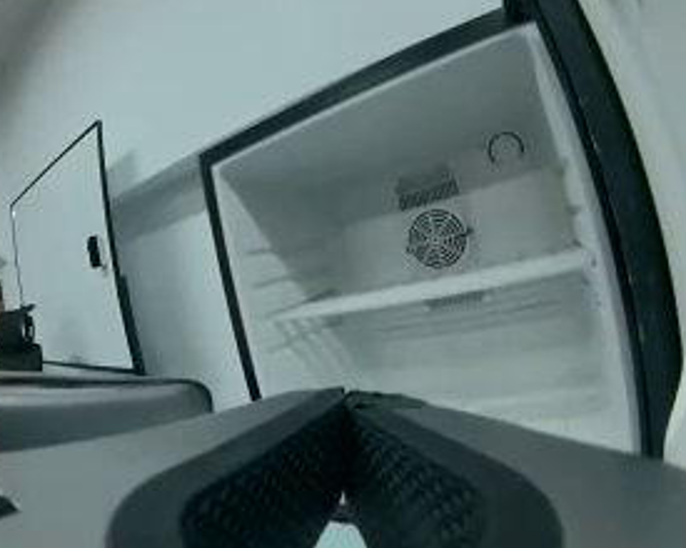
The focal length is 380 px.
[request] Is pixel <158, 168> or pixel <255, 280> the nearer one?
[reply] pixel <255, 280>
[request] Which lies at the greater depth: pixel <248, 33> or the fridge near <420, 260>?
[reply] pixel <248, 33>
[request] For pixel <125, 178> and pixel <664, 275>, whose distance to the camera is larger?
[reply] pixel <125, 178>
[request] What is the depth value of pixel <395, 108>? Report lengths in meters. Round it.
[reply] around 0.34m
[request] how far away is the fridge near <420, 260> from pixel <125, 178>
Report lengths in meters. Round it.
[reply] around 1.23m
[request] Work out how far pixel <395, 108> is from pixel <255, 280>. Report lengths in meters. Round it.
[reply] around 0.25m
[request] depth of pixel <58, 262>
Report lengths in meters. Round it.
[reply] around 1.38m
